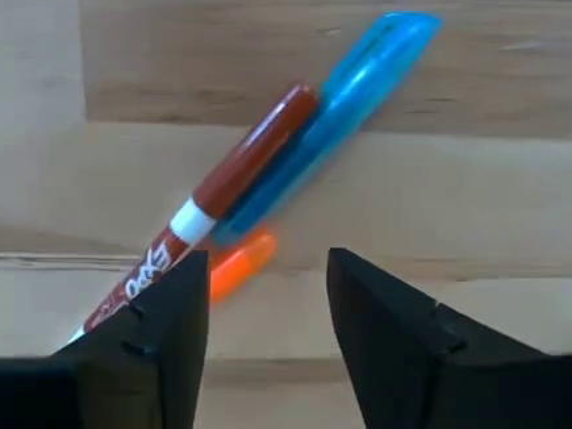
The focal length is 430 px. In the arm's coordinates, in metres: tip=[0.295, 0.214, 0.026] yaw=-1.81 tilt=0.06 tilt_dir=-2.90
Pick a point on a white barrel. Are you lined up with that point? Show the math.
White barrel: pixel (197, 219)
Where the gripper would land: (262, 209)
Error right in the picture ≈ -0.021 m
Error up in the picture ≈ -0.002 m
Picture right, in the arm's axes = (cos(yaw), sin(yaw)) = (cos(-1.81), sin(-1.81)) = (-0.237, -0.972)
Picture up, in the arm's axes = (-sin(yaw), cos(yaw)) = (0.972, -0.237)
Move = error right × picture right + error up × picture up = -0.021 × (-0.237, -0.972) + (-0.002) × (0.972, -0.237) = (0.003, 0.021) m
New position = tip + move = (0.295, 0.214) + (0.003, 0.021) = (0.298, 0.235) m
Distance to move = √(0.003² + 0.021²) = 0.021 m
Lined up (within 0.02 m)? 0.021 ≥ 0.02, so no
